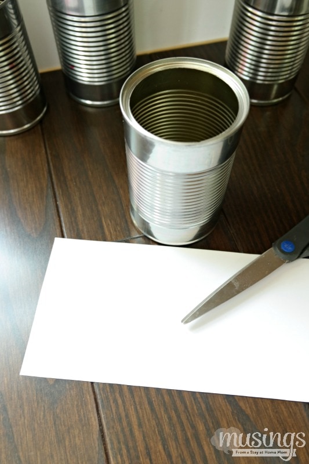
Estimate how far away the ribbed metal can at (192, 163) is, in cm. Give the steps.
Edge pixels: (184, 57), (184, 245)
Actual size ≈ 17.5 cm
Size in the image = 245 - 57 = 188 px
Focal length ≈ 420 px
Depth = focal length * actual size / size in the image = 420 * 17.5 / 188 = 39.1 cm
